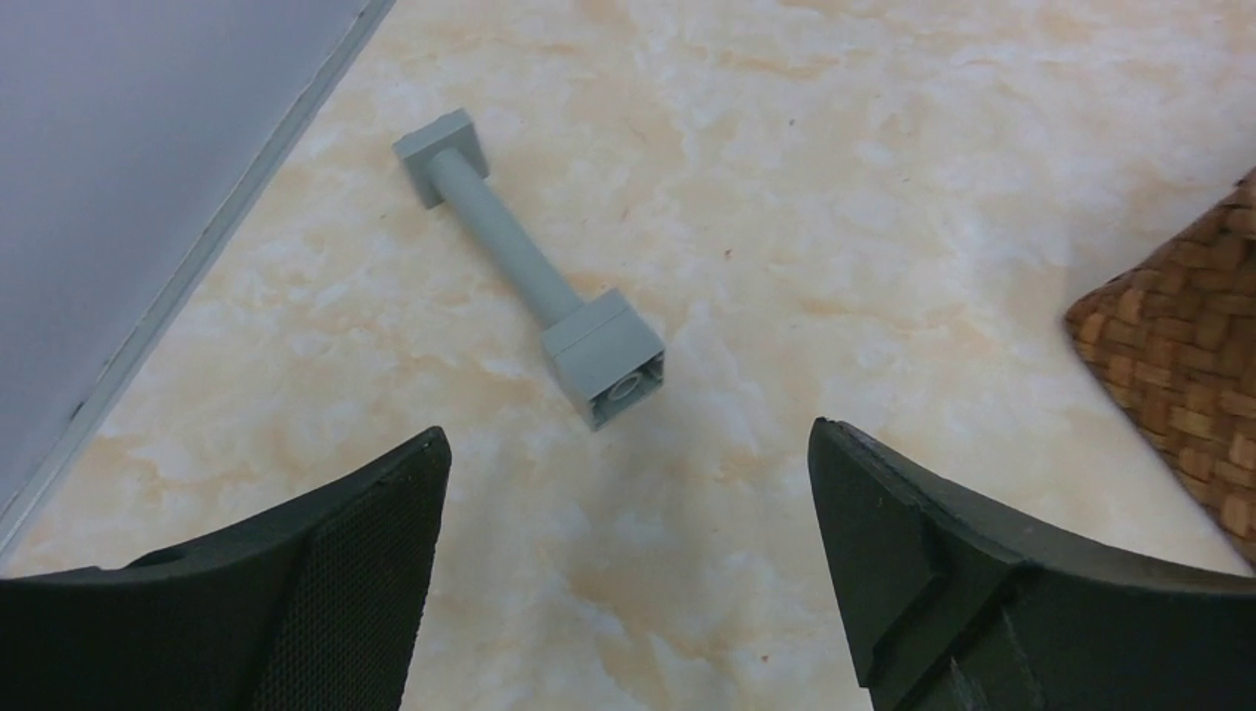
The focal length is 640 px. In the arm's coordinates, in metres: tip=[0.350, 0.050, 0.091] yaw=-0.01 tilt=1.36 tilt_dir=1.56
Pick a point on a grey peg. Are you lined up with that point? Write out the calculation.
Grey peg: at (526, 267)
Spot straight below the gripper: (641, 517)
Error right in the picture ≈ -0.041 m
Error up in the picture ≈ 0.084 m
Picture right, in the arm's axes = (cos(yaw), sin(yaw)) = (cos(-0.01), sin(-0.01)) = (1.000, -0.010)
Picture up, in the arm's axes = (-sin(yaw), cos(yaw)) = (0.010, 1.000)
Move = error right × picture right + error up × picture up = -0.041 × (1.000, -0.010) + 0.084 × (0.010, 1.000) = (-0.040, 0.084) m
Target = tip + move = (0.350, 0.050) + (-0.040, 0.084) = (0.310, 0.134) m
Length of the move = √((-0.040)² + 0.084²) = 0.093 m
Lined up (within 0.02 m)? 0.093 ≥ 0.02, so no
